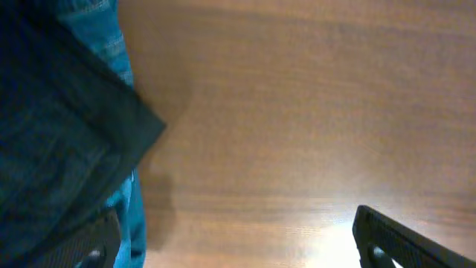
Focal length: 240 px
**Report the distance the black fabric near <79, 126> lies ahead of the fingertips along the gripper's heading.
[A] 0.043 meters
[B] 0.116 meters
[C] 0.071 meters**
B

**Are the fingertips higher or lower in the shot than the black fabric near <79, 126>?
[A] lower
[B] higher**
A

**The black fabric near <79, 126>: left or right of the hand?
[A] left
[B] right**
A

